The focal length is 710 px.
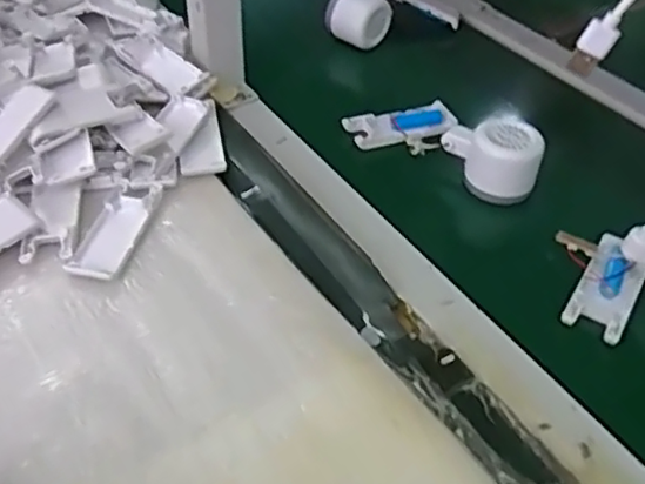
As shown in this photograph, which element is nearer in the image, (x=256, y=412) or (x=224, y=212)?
(x=256, y=412)

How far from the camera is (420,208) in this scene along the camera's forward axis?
650 millimetres

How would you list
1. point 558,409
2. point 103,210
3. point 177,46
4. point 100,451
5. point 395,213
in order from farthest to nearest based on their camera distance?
point 177,46 > point 395,213 > point 103,210 > point 558,409 > point 100,451

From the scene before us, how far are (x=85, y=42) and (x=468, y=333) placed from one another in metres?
0.488

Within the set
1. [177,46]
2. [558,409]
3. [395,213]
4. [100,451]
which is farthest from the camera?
[177,46]

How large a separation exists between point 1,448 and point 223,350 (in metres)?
0.144

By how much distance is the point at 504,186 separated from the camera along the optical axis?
1.981ft

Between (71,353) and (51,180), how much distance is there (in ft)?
0.500

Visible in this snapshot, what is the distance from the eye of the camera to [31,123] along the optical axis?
1.851 feet

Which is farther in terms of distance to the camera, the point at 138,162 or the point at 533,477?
the point at 138,162

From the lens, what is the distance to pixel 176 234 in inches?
21.91

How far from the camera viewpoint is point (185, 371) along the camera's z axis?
18.24 inches

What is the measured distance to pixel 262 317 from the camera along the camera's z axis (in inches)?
19.60

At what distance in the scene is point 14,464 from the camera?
41.1 cm

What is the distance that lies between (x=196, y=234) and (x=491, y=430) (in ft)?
0.847

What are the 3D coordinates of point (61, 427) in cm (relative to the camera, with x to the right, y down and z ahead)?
(-15.8, 11.1, 43.3)

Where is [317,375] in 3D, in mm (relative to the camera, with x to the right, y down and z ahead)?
(-3, 83, 454)

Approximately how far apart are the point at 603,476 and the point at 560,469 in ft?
0.078

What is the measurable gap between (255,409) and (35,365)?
15.0 centimetres

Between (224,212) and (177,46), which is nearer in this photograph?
(224,212)

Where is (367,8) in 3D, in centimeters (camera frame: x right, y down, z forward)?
(4.8, -25.2, 75.6)

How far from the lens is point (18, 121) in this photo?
564 millimetres

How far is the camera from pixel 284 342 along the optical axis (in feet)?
1.571
